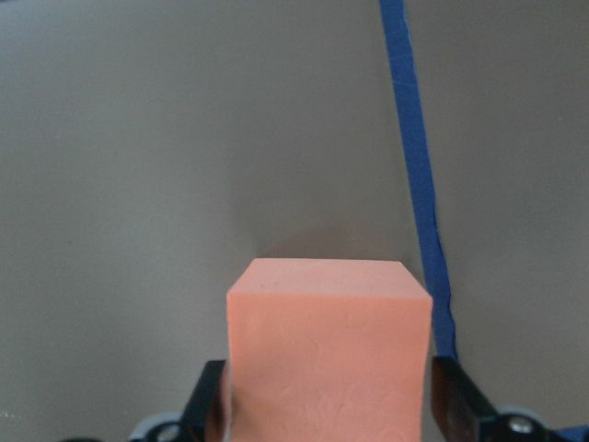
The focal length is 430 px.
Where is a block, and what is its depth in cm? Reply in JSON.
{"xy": [329, 333], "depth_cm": 12.6}
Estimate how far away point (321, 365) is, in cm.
12.7
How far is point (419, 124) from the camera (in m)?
0.176
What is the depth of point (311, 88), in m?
0.177
